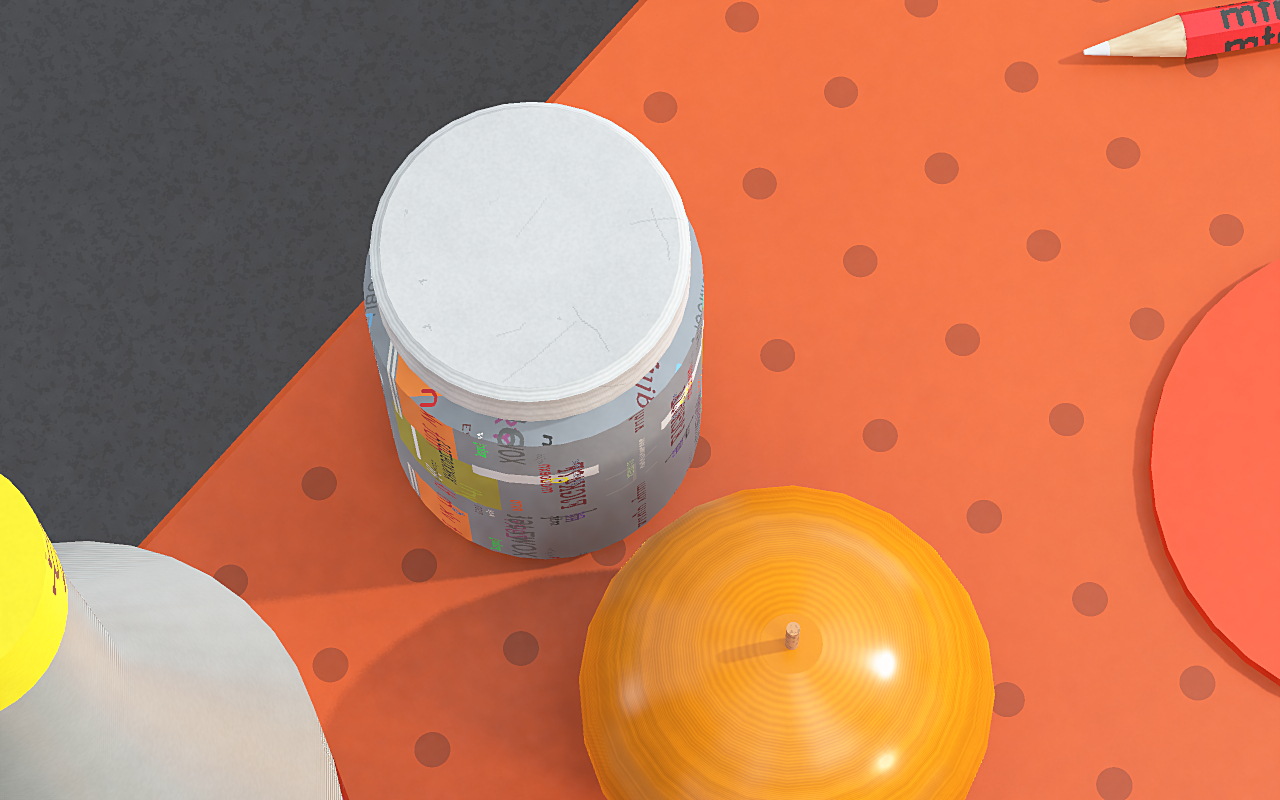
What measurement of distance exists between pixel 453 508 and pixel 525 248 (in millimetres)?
82

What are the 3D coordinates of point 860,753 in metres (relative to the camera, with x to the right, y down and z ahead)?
(0.040, 0.064, 0.674)

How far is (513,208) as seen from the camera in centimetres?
67.4

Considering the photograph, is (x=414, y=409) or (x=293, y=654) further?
(x=293, y=654)

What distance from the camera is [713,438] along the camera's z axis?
0.764 meters

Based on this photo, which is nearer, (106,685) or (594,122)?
(106,685)

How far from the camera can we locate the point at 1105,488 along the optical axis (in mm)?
760

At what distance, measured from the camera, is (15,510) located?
0.445m

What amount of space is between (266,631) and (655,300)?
13.7 cm

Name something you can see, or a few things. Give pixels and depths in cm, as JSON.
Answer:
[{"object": "jar", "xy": [538, 328], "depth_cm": 66.7}]

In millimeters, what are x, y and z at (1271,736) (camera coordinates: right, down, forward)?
(127, 67, 743)

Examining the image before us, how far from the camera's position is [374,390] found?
2.521 ft

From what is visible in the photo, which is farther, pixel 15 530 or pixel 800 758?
pixel 800 758

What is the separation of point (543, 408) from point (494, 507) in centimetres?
5.7

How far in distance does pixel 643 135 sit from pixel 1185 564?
0.146 m

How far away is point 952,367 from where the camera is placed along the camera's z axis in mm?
769

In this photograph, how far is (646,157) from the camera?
2.222 feet

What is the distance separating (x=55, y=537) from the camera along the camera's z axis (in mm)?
1645
